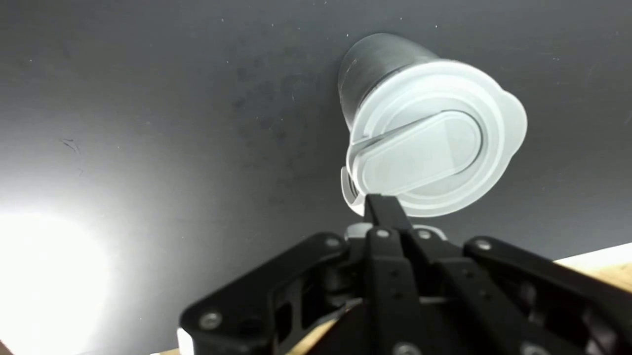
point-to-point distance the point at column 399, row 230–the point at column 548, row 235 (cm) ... 46.2
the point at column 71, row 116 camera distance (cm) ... 44.3
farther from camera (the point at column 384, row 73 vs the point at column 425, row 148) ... point at column 384, row 73
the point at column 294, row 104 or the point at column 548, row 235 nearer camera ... point at column 294, row 104
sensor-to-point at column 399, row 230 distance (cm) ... 13.5
